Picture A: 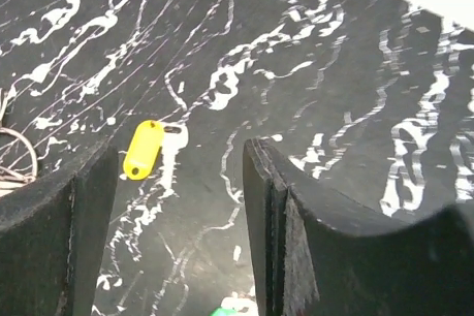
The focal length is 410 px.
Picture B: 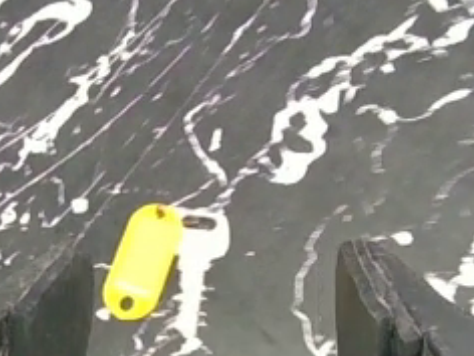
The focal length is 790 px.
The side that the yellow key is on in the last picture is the left.
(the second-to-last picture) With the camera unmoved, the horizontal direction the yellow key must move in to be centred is right.
